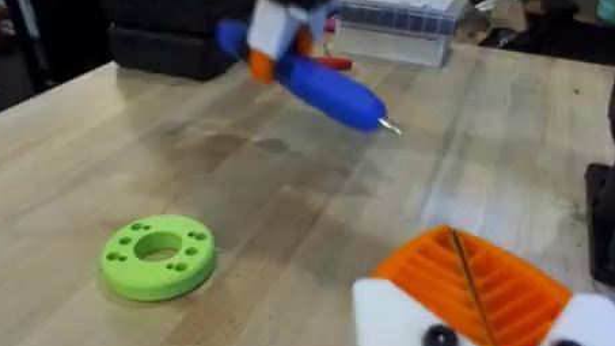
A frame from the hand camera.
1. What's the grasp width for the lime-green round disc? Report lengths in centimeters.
8.4 cm.
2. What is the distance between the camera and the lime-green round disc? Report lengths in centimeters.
42.2 cm.
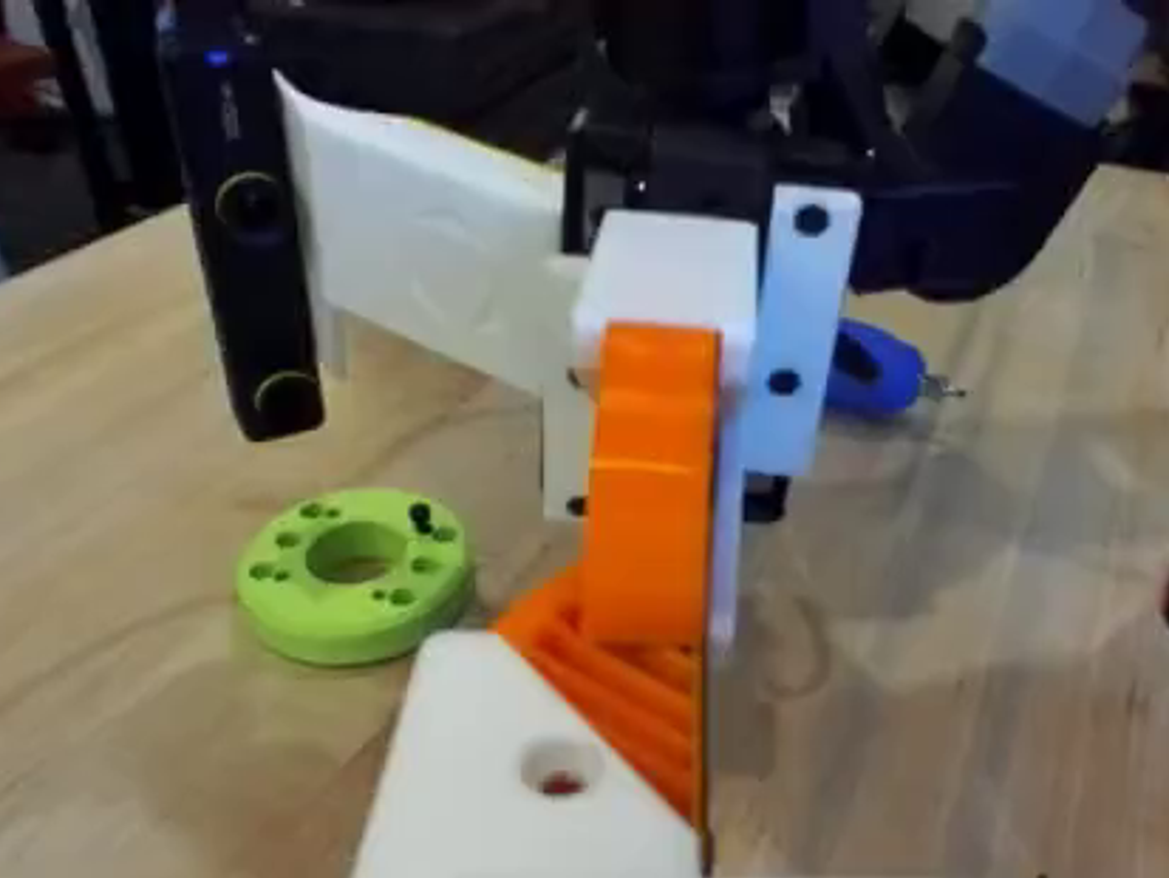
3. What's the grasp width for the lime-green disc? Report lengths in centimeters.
8.8 cm.
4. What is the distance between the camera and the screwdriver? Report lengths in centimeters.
51.2 cm.
